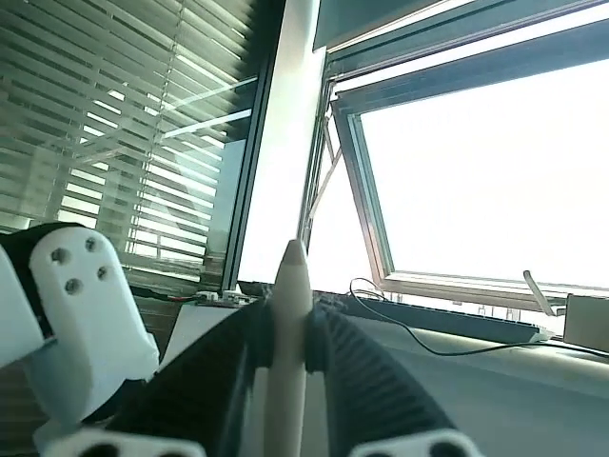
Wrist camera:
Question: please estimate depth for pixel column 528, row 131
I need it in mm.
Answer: 681 mm

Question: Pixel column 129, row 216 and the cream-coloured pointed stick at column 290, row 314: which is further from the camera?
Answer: Pixel column 129, row 216

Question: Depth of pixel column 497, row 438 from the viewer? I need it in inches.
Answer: 17.5 in

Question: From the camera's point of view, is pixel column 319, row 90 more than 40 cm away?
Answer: Yes

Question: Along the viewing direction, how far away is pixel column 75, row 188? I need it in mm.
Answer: 616 mm

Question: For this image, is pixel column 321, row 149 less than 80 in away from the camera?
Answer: Yes

